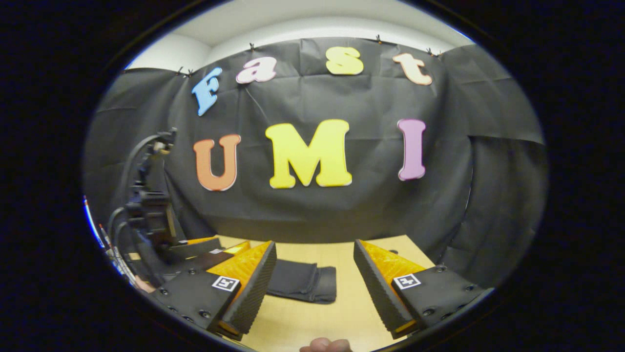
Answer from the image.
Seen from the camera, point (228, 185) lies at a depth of 72.5 cm.
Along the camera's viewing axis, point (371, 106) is 68.3 cm out.
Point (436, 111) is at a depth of 64.3 cm.
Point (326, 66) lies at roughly 68.8 cm from the camera.
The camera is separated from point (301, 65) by 67.0 cm.
